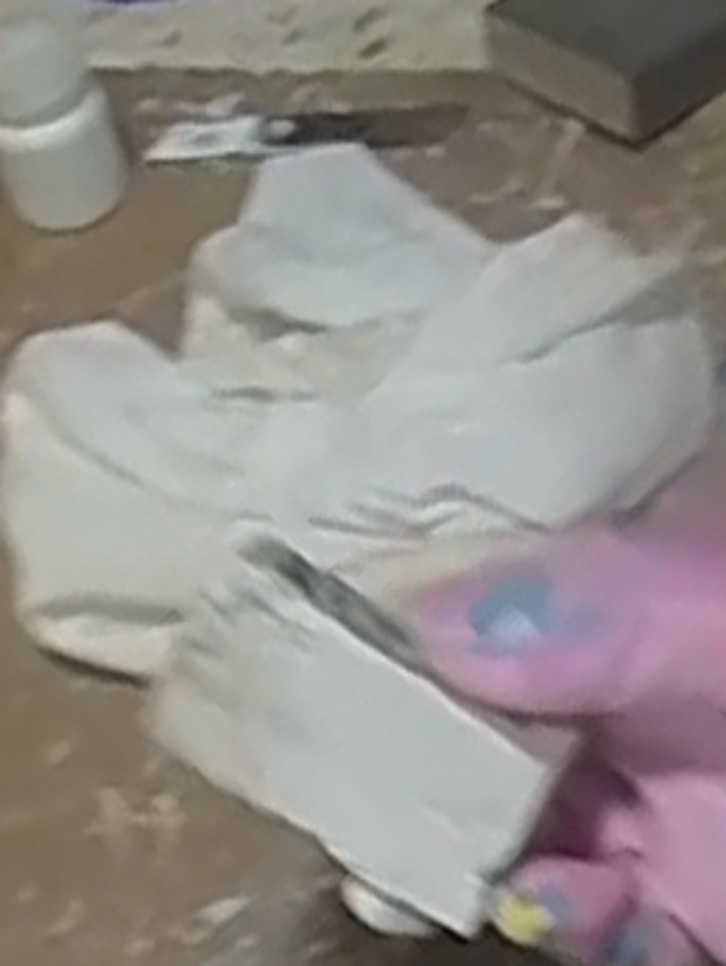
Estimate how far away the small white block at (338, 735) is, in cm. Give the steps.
Edges: (177, 630), (515, 857)
Actual size ~ 7.2 cm
Size in pixels = sqrt((515 - 177)**2 + (857 - 630)**2) = 407 px
Focal length ~ 1930 px
Distance = focal length * actual size / size in pixels = 1930 * 7.2 / 407 = 34.1 cm
